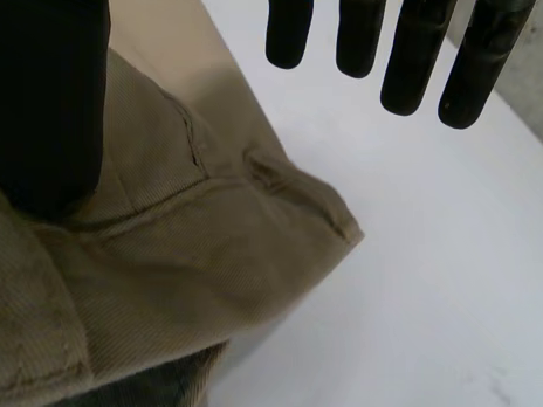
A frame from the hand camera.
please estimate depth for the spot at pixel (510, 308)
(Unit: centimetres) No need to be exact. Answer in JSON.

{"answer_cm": 34}

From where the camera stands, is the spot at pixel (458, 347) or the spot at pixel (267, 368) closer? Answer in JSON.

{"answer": "spot at pixel (267, 368)"}

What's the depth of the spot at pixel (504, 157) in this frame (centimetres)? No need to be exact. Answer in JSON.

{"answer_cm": 49}

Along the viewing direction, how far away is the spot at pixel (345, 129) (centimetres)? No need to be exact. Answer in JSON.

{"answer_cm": 36}

